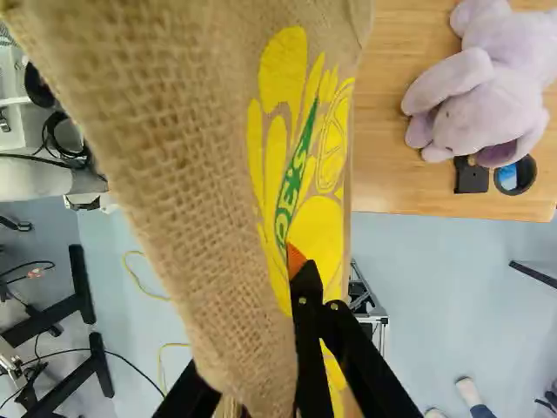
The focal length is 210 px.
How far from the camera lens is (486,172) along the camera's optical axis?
42.2 centimetres

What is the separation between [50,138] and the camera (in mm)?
631

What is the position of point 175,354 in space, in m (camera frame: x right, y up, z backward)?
(-0.757, -0.936, -1.402)

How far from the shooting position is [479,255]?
113.7cm

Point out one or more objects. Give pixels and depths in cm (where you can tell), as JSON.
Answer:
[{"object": "bag", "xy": [201, 174]}, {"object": "table", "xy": [410, 187], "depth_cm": 44.9}]

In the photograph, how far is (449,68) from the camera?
295 millimetres

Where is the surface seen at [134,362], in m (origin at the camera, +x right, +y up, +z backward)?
(-1.076, -1.027, -1.441)

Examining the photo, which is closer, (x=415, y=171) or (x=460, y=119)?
(x=460, y=119)

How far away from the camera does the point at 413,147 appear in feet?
1.380

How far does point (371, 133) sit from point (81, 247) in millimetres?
1741

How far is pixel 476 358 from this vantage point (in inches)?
49.08

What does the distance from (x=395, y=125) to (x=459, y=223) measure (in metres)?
1.012

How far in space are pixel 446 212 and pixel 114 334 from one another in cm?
198.4

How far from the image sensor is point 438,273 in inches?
46.22

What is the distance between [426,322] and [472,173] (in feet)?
3.845

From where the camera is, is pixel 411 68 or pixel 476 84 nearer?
pixel 476 84

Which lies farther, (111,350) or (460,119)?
(111,350)

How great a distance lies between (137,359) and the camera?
1.433 m
